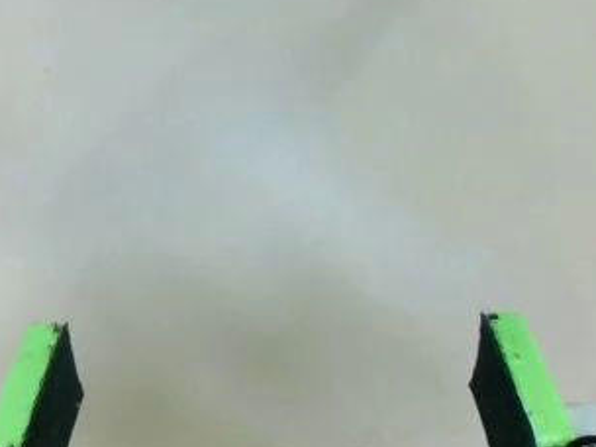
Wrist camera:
Prompt: what depth is point column 193, row 385 at
In centimetres, please.
Response: 26.4 cm

Prompt: depth from camera for point column 330, row 197
In centimetres, please.
Response: 27.6 cm

Prompt: If you stretched a string from point column 102, row 267 straight to point column 330, row 197, how long would it be? In centimetres, please.
Response: 9.0 cm

Prompt: Quick one: depth of point column 508, row 16? In centimetres, please.
Response: 29.3 cm

Prompt: How far into the scene is point column 91, row 51, counting from the camera? In centimetres, please.
Response: 25.6 cm

Prompt: Please give distance of point column 387, row 26 from point column 132, row 416. In centimetres, please.
Response: 18.3 cm

Prompt: Tell me the distance from the camera to point column 102, row 267. In centimetres, please.
Response: 25.7 cm

